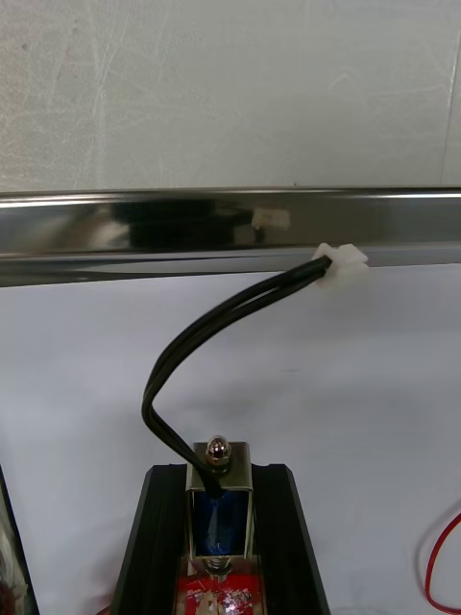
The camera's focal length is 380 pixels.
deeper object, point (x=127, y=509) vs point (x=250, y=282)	Point (x=127, y=509)
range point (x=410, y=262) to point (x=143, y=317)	8.2 centimetres
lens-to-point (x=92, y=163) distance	9.6 centimetres
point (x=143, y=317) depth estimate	10.8 centimetres
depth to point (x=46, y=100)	9.0 centimetres
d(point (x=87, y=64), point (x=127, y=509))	13.5 centimetres
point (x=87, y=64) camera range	8.9 centimetres
